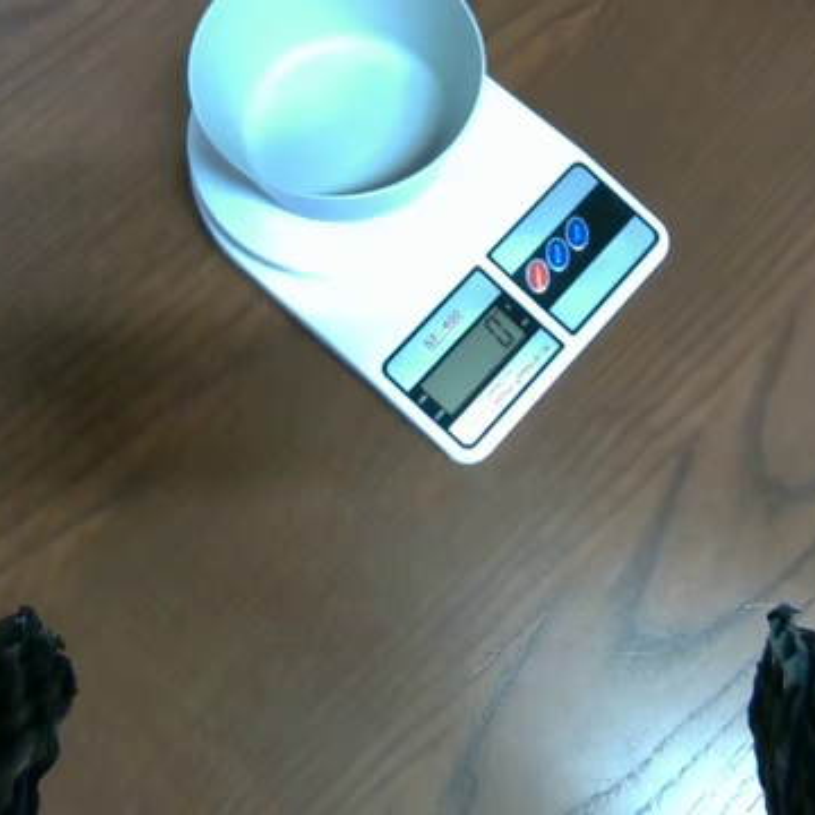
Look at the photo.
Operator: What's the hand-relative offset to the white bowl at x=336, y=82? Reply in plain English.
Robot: 3.7 centimetres to the left, 5.8 centimetres up and 30.1 centimetres forward in the gripper frame.
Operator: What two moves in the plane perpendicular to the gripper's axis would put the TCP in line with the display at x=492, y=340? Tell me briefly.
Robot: Shift 3.6 centimetres to the right and 4.9 centimetres down.
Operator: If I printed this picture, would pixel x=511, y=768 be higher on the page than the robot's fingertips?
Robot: No.
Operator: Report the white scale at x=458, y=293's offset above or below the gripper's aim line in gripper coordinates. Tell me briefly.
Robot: It's 3.0 centimetres down in the gripper's frame.
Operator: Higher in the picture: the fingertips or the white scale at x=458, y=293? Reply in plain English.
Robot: In the picture, the white scale at x=458, y=293 appears higher than the fingertips.
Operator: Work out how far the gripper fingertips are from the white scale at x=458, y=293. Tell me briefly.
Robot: I estimate 26.2 centimetres.
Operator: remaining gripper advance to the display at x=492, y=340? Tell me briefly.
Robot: About 24.8 centimetres, forward only.
